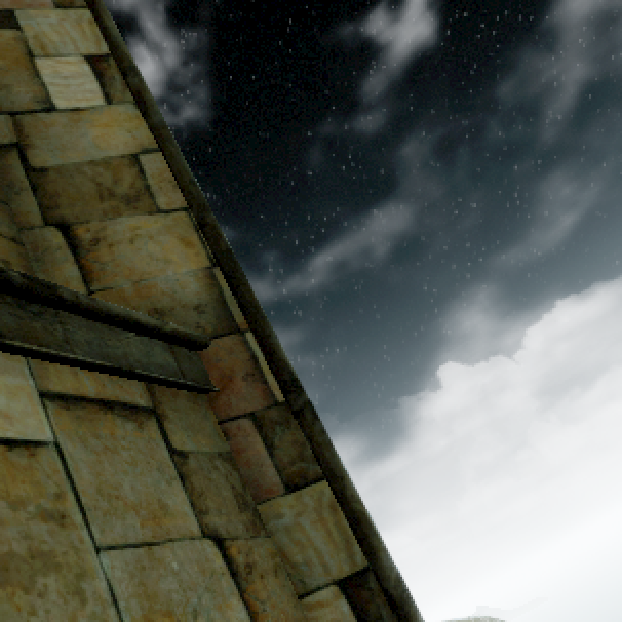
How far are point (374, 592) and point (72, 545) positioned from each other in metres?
1.31

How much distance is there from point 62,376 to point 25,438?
1.16ft

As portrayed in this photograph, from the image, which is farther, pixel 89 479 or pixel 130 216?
pixel 130 216

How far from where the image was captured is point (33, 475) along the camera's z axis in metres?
1.95

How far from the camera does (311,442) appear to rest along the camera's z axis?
2.95 m

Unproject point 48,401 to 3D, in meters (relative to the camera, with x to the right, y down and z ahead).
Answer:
(-0.84, 0.31, 2.20)

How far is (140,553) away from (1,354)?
0.77 meters

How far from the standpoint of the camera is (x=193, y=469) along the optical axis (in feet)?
8.49

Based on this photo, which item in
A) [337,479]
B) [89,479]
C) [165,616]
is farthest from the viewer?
[337,479]

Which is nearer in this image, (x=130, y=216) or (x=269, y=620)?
(x=269, y=620)

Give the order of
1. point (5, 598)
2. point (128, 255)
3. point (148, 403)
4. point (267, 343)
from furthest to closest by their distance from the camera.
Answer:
1. point (128, 255)
2. point (267, 343)
3. point (148, 403)
4. point (5, 598)

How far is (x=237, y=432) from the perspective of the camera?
296 cm

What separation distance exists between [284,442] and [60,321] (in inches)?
42.2

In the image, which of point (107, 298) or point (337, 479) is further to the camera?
point (107, 298)

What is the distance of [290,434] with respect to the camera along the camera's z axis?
9.84 ft

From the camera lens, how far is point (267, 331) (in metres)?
3.23

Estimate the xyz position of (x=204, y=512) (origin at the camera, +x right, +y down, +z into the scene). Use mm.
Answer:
(-396, 770, 2456)

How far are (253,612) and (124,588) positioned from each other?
1.89 feet

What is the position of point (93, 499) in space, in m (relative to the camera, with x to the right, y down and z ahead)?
(-0.67, 0.60, 2.06)

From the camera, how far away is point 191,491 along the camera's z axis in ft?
8.14

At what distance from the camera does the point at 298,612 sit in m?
2.50

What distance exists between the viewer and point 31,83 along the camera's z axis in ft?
13.1

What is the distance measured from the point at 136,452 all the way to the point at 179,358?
2.23 feet
